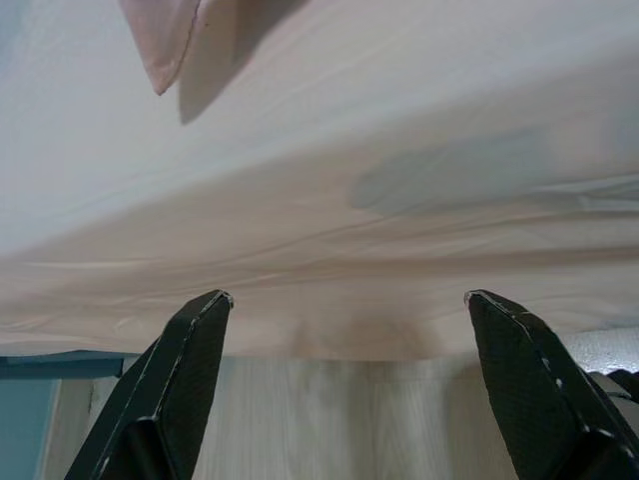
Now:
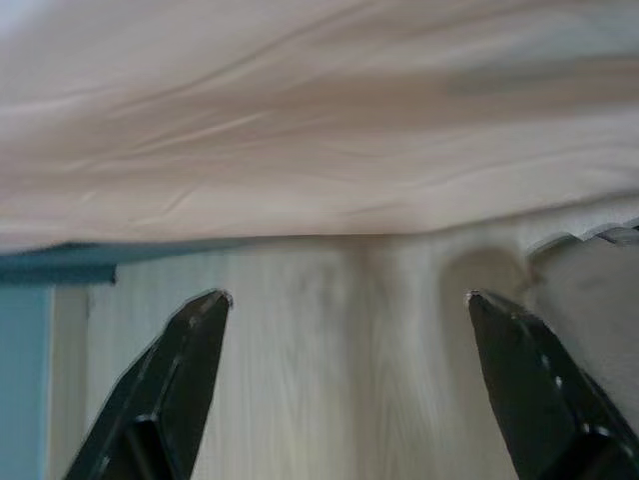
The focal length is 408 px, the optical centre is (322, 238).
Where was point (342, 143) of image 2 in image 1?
[350, 288]
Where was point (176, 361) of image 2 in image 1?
on the gripper
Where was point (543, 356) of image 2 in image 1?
on the gripper
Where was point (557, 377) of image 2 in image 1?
on the gripper
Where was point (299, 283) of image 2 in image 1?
[303, 387]
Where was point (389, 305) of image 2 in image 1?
[393, 414]
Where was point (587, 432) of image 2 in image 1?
on the gripper
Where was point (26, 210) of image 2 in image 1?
[65, 325]
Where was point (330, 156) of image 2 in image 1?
[339, 296]
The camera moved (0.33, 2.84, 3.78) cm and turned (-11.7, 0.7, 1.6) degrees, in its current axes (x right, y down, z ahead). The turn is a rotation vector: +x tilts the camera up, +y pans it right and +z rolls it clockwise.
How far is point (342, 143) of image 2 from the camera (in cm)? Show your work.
Same point in image 1: (350, 288)
Lens distortion: small
Corrected for the turn = (350, 288) rotated by (11.7, -0.7, -1.6) degrees = (345, 204)
Shift in y = 204 - 143 = 61 px
Pixels from centre = 204 - 238 = -34 px
Depth = (focal length * move down - pixels from centre * move ahead) / shift = (408 * 2.84 - (-34) * 3.78) / 61 = (1158.72 - (-128.52)) / 61 = 1287.24 / 61 = 21.1 cm
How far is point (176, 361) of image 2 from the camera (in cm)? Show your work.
Same point in image 1: it moves with the camera, so can't triangulate
Depth by eye ≈ 7.6 cm
